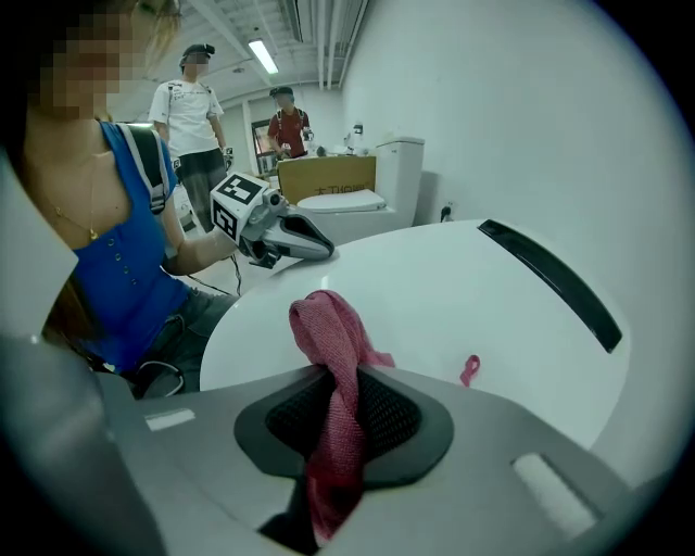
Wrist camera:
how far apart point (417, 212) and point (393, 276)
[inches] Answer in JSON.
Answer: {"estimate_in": 34.6}
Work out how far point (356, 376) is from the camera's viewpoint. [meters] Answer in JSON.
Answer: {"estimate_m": 0.098}
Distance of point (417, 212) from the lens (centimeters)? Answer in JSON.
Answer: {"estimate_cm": 90.1}
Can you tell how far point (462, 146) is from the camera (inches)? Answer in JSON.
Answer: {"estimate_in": 18.6}
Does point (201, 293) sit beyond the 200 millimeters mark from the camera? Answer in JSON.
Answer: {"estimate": true}
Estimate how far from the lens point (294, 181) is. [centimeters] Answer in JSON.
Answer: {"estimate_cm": 97.4}
